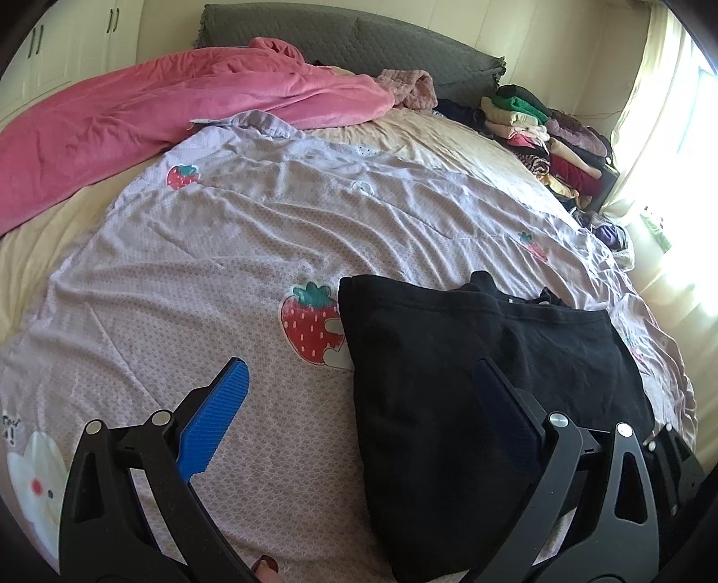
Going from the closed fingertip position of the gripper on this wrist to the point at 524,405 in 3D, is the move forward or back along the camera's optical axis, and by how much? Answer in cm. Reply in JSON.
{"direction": "back", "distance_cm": 5.8}

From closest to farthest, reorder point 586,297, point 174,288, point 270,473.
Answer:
point 270,473, point 174,288, point 586,297

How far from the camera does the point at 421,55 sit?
52.13 inches

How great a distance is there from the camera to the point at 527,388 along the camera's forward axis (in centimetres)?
19.0

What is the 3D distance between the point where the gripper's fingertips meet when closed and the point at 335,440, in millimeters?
67

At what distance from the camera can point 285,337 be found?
0.197m

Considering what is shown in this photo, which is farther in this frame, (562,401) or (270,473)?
(562,401)

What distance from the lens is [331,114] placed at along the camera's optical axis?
0.651 meters

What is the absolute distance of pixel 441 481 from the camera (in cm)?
12.9

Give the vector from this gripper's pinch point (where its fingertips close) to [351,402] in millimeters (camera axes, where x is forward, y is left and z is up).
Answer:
(45, 5, -44)

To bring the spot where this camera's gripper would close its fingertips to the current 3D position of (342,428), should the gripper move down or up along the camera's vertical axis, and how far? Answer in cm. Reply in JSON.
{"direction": "down", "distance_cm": 5.7}

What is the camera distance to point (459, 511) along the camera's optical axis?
112 millimetres

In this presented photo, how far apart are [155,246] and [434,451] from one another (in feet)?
0.986

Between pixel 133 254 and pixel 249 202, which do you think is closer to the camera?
pixel 133 254

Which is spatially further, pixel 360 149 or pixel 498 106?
pixel 498 106

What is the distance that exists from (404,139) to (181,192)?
0.658 m

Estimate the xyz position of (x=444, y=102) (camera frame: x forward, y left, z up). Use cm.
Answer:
(145.1, -56.1, 119.6)

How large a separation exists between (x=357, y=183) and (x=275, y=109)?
38.7cm

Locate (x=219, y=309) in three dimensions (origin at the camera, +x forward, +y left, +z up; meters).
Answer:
(0.196, 0.109, -0.018)

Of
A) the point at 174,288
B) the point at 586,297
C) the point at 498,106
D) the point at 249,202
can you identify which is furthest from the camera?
the point at 498,106

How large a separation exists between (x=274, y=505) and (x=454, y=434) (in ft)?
0.394

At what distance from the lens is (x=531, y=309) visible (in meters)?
0.265

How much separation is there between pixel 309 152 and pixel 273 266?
29.8cm

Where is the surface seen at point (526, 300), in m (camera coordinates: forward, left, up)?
(0.303, -0.211, -0.018)

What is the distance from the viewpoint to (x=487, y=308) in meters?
0.237

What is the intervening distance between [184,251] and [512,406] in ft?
0.907

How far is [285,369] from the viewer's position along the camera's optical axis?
18.0cm
